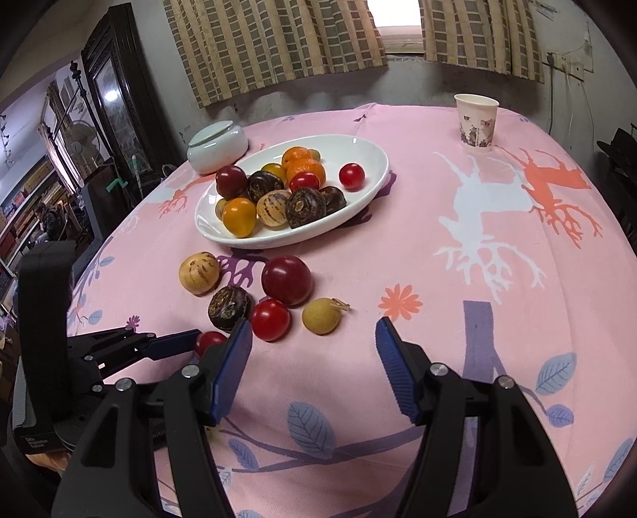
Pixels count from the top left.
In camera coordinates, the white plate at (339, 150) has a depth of 0.344m.
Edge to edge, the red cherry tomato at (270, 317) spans 0.029m.
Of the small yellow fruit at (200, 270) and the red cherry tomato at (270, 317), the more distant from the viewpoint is the small yellow fruit.
